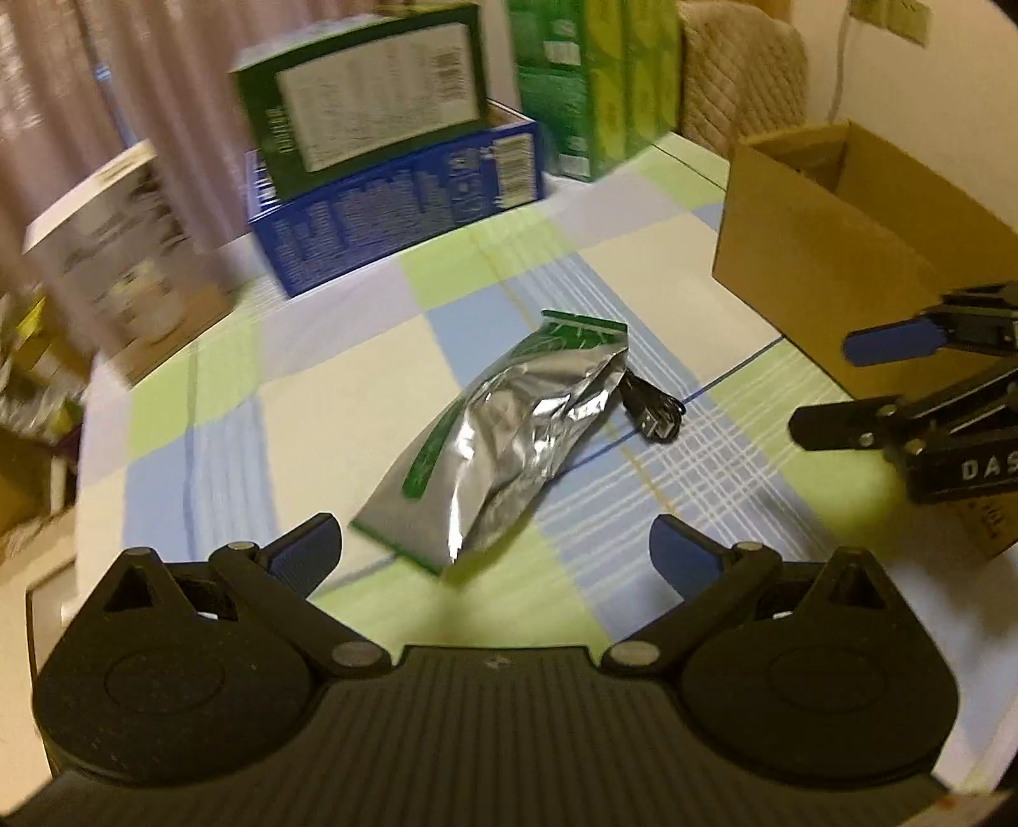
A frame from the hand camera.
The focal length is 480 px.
The estimated width of the foil packet at (464, 481) is 6.8 cm.
Between the cardboard box at (316, 236) and the foil packet at (464, 481), the one closer to the camera is the foil packet.
